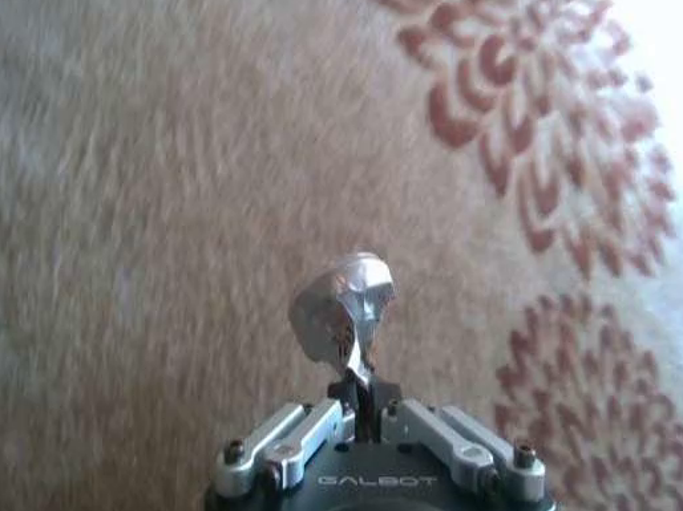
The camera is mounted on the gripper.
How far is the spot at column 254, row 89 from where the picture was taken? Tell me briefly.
About 309 mm from the camera.
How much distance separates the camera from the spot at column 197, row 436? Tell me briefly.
Roughly 225 mm.
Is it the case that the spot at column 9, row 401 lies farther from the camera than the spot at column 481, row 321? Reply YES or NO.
NO.
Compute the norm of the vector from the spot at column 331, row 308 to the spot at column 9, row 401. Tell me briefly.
Roughly 148 mm.
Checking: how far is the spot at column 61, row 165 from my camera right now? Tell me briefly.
Looks like 232 mm.
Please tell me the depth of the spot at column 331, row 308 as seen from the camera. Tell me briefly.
Roughly 216 mm from the viewpoint.
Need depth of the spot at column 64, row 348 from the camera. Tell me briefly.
208 mm or so.
